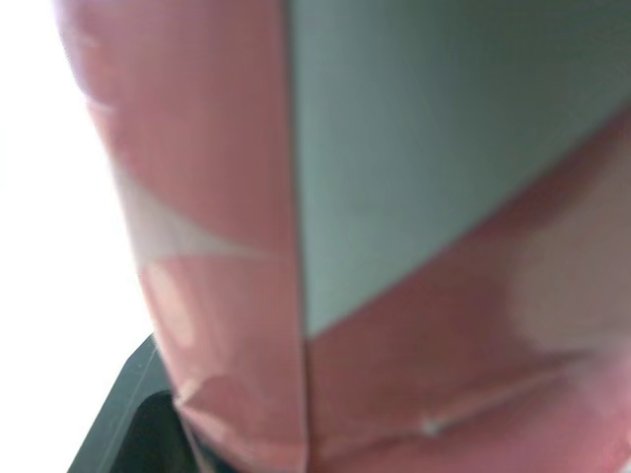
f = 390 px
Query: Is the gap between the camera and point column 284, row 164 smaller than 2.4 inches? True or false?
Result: false
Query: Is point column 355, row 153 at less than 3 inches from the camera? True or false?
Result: false
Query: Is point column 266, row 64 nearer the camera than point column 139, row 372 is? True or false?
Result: false
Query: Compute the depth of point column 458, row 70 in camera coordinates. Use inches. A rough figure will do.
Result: 4 inches
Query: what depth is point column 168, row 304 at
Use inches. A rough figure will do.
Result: 4 inches
